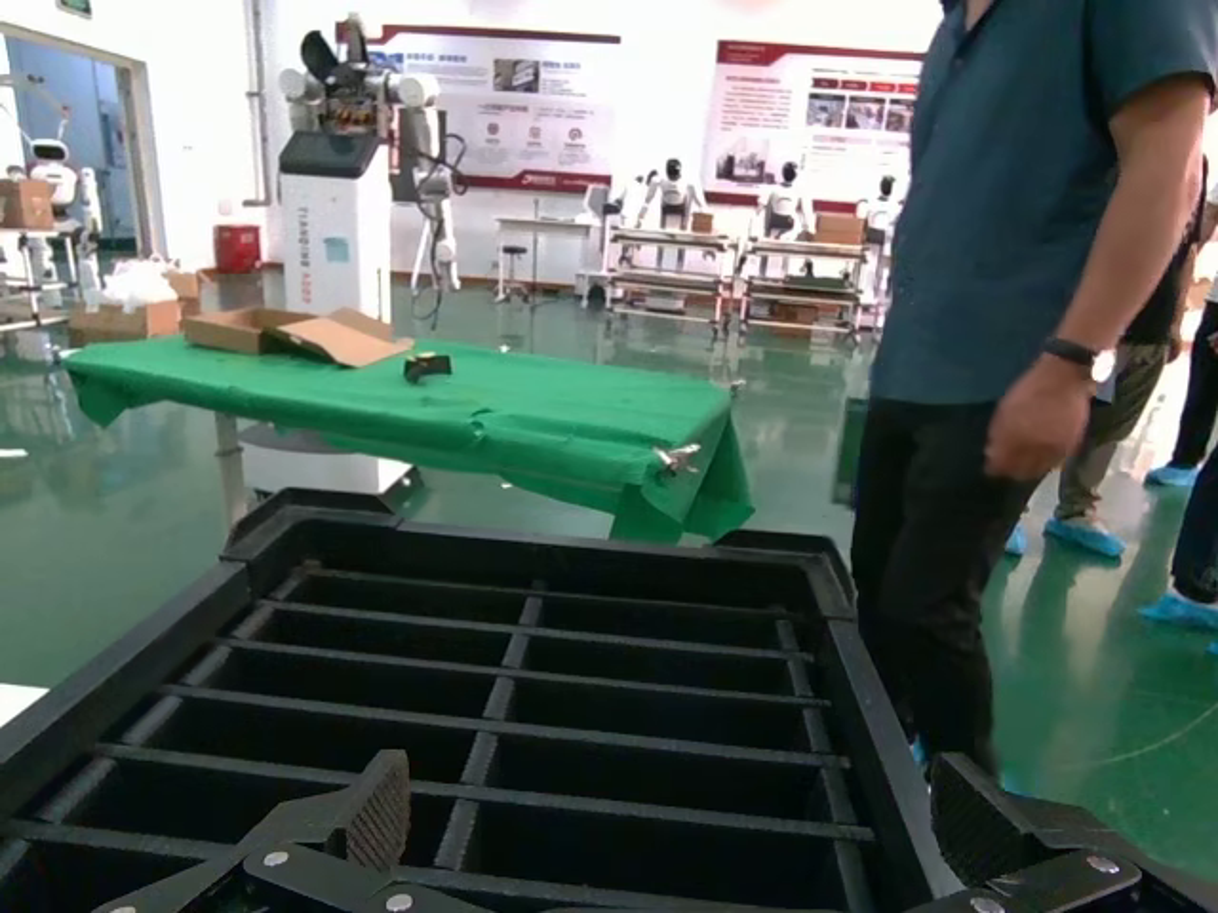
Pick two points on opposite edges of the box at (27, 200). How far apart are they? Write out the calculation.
True size ≈ 25.8 cm
Opposite edges: (27, 179), (27, 229)
Size in the image = 229 − 179 = 50 px
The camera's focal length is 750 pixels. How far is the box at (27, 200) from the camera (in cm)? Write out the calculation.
Depth = focal length × true size / size in the image = 750 × 25.8 / 50 = 387.0 cm
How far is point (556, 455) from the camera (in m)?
1.074
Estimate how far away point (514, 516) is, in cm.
256.1
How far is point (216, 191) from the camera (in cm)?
603.9
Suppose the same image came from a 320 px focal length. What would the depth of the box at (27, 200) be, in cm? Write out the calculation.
Depth = focal length × true size / size in the image = 320 × 25.8 / 50 = 165.1 cm
